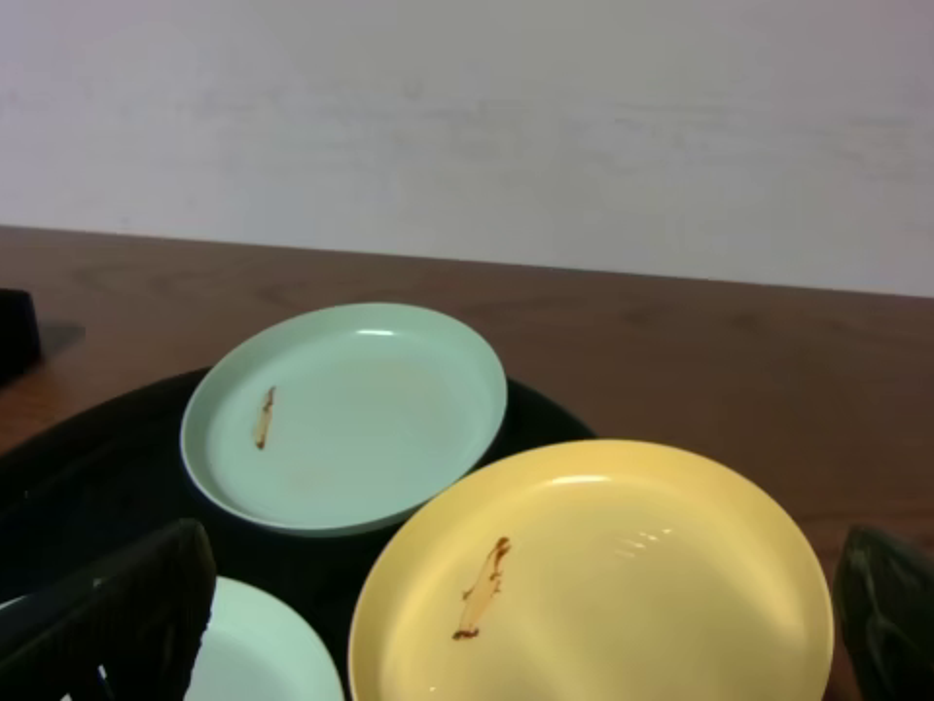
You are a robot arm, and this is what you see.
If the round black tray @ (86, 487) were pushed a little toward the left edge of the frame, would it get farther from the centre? Yes.
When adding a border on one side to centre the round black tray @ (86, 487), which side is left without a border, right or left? Right.
